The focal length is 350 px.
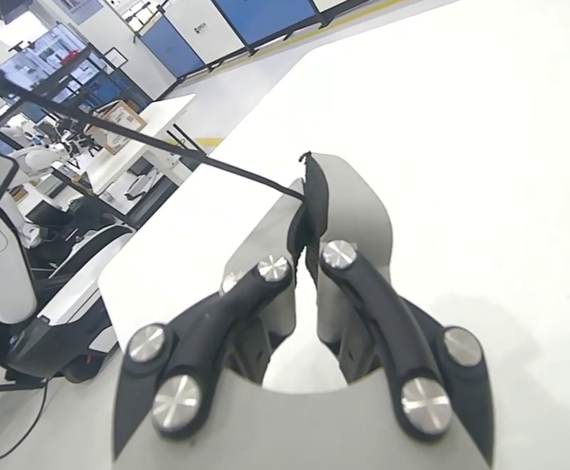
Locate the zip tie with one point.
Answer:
(136, 134)

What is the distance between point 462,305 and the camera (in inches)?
7.19

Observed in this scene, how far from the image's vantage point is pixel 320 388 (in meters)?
0.209

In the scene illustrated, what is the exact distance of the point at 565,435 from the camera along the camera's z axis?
0.133 meters

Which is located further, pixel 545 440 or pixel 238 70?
pixel 238 70

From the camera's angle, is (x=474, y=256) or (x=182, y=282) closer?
(x=474, y=256)

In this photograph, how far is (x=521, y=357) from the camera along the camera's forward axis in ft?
0.505

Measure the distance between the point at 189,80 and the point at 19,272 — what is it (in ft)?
12.923

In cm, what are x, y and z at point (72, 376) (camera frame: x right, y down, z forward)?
(-95.0, 61.8, 167.1)

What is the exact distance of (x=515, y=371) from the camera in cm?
15.3

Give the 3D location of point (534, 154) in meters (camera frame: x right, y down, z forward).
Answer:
(0.171, -0.055, 0.200)

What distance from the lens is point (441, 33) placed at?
1.159 feet

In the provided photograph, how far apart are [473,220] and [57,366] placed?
1799 millimetres

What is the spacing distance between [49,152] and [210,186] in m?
1.108

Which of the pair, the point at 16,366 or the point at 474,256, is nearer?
the point at 474,256

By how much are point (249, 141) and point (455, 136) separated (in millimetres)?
327

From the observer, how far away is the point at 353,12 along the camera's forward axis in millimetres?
2381

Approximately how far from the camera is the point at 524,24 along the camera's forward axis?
0.269m
